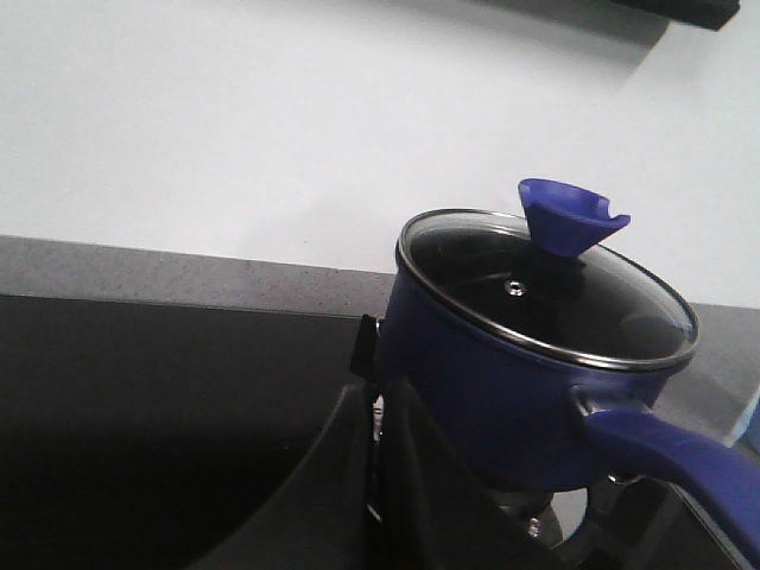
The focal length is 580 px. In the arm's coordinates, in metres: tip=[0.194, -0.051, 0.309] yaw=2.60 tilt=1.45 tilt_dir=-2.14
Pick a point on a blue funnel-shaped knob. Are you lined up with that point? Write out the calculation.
Blue funnel-shaped knob: at (569, 217)
Where the gripper would land if it went straight down: below the picture
Gap right in the picture: about 0.100 m
Gap up in the picture: about 0.175 m
Picture right, in the arm's axes = (cos(yaw), sin(yaw)) = (cos(2.60), sin(2.60)) = (-0.857, 0.516)
Picture up, in the arm's axes = (-sin(yaw), cos(yaw)) = (-0.516, -0.857)
Move = gap right * picture right + gap up * picture up = 0.100 * (-0.857, 0.516) + 0.175 * (-0.516, -0.857) = (-0.176, -0.098) m
Goal = tip + move = (0.194, -0.051) + (-0.176, -0.098) = (0.018, -0.149) m
Distance to move = sqrt((-0.176)^2 + (-0.098)^2) = 0.201 m
Lined up (within 0.02 m)? 0.201 >= 0.02, so no
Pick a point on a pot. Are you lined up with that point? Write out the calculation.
Pot: at (499, 379)
Where the gripper would land if it went straight down: below the picture
Gap right in the picture: about 0.076 m
Gap up in the picture: about 0.128 m
Picture right, in the arm's axes = (cos(yaw), sin(yaw)) = (cos(2.60), sin(2.60)) = (-0.857, 0.516)
Picture up, in the arm's axes = (-sin(yaw), cos(yaw)) = (-0.516, -0.857)
Move = gap right * picture right + gap up * picture up = 0.076 * (-0.857, 0.516) + 0.128 * (-0.516, -0.857) = (-0.131, -0.070) m
Goal = tip + move = (0.194, -0.051) + (-0.131, -0.070) = (0.063, -0.121) m
Distance to move = sqrt((-0.131)^2 + (-0.070)^2) = 0.149 m
Lined up (within 0.02 m)? 0.149 >= 0.02, so no
